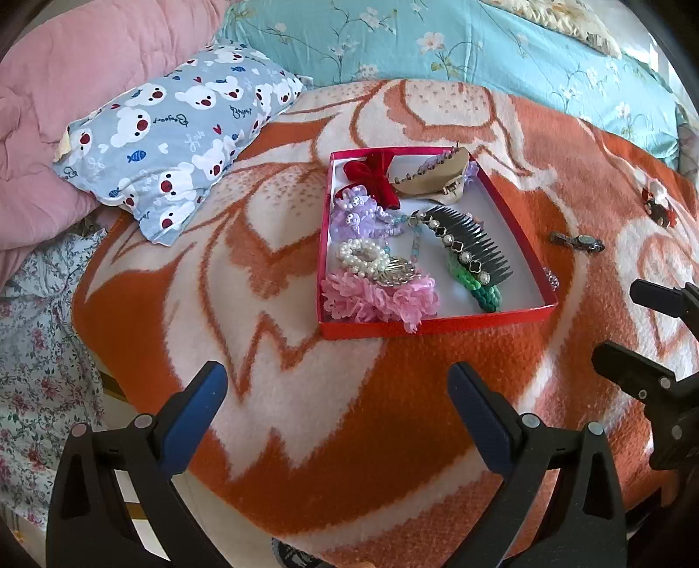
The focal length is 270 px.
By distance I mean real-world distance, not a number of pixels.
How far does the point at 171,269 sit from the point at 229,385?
187 mm

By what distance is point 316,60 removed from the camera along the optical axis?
502 mm

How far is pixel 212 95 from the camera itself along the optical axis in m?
0.357

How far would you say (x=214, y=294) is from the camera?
27.2 centimetres

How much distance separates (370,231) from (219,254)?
0.598 feet

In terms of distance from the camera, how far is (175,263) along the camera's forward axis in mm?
315

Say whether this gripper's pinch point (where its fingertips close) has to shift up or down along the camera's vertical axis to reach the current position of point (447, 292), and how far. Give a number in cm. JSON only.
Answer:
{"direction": "up", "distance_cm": 2.9}

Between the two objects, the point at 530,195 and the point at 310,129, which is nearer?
the point at 530,195

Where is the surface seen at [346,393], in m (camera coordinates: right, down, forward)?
(0.008, 0.080, 0.190)

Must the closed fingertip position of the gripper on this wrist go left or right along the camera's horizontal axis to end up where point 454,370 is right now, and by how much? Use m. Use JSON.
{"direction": "right", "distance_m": 0.051}

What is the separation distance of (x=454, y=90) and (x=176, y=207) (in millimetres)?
603

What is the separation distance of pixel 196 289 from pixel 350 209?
0.641ft

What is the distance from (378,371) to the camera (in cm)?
19.6

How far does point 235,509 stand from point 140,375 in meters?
0.188

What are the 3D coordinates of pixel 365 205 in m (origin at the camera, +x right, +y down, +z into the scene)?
(0.032, -0.089, 0.285)

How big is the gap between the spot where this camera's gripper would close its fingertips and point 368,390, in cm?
7.4

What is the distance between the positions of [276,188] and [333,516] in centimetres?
39.9

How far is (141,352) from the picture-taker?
0.255m

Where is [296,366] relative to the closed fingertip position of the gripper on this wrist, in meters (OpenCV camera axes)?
(-0.032, 0.029, 0.079)

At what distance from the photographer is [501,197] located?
10.45 inches

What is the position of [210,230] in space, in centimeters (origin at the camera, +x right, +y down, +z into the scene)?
(-17.6, -8.0, 34.6)

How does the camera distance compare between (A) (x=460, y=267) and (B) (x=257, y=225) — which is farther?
(B) (x=257, y=225)

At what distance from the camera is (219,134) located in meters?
0.383

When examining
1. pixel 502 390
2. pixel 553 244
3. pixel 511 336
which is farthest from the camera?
pixel 553 244

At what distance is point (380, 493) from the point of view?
0.141m

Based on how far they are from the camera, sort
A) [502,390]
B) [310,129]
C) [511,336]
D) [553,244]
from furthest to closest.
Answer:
[310,129], [553,244], [511,336], [502,390]

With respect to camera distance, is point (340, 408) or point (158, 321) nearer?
point (340, 408)
